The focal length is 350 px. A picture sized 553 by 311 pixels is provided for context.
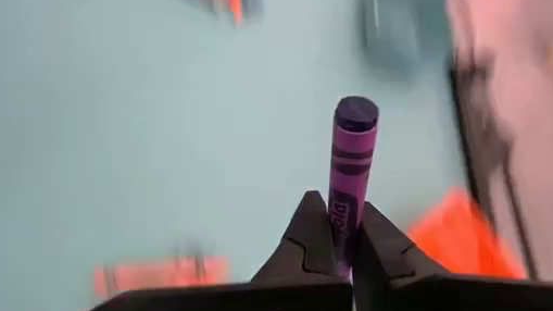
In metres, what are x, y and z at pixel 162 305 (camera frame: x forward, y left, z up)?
(0.036, 0.011, -0.015)

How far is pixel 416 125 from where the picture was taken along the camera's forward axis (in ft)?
1.40

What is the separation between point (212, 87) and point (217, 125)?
41mm

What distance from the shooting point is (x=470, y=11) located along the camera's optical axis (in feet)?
7.88

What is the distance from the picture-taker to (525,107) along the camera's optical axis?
221.4 cm

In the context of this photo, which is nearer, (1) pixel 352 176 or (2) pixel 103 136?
(1) pixel 352 176

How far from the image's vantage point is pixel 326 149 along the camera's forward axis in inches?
14.25

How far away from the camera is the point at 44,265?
0.788 ft

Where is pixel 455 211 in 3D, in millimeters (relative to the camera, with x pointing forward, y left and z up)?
(336, -180, -56)

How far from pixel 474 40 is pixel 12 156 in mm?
2645

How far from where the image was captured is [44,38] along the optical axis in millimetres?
302

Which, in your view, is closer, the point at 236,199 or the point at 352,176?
the point at 352,176

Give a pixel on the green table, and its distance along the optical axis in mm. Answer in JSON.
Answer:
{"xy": [98, 123], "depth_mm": 292}

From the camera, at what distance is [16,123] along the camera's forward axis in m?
0.27

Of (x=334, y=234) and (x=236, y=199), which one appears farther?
(x=236, y=199)

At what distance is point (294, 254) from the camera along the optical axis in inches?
2.75

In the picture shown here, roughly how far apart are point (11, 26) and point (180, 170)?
0.17m

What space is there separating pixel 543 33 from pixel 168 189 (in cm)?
350.4

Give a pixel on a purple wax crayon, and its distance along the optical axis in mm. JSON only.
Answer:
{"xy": [349, 172], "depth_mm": 76}
